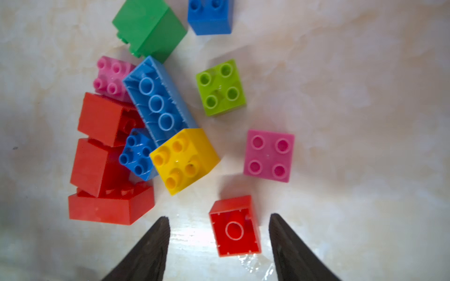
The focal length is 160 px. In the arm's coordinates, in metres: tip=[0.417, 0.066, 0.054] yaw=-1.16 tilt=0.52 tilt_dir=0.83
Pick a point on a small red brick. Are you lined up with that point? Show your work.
Small red brick: pixel (235, 227)
Spot straight below the gripper: (227, 208)
Gap right in the image ≈ 0.006 m
Gap up in the image ≈ -0.014 m
Image right, in the arm's axes = (cos(yaw), sin(yaw)) = (cos(-1.16), sin(-1.16)) = (0.399, -0.917)
Image up, in the arm's axes = (-sin(yaw), cos(yaw)) = (0.917, 0.399)
Move = gap right · image right + gap up · image up = 0.006 · (0.399, -0.917) + (-0.014) · (0.917, 0.399) = (-0.010, -0.011) m
Goal = tip + move = (0.417, 0.066) + (-0.010, -0.011) = (0.407, 0.055) m
Length of the move = √((-0.010)² + (-0.011)²) = 0.015 m
Lined up (within 0.02 m)? 0.015 < 0.02, so yes
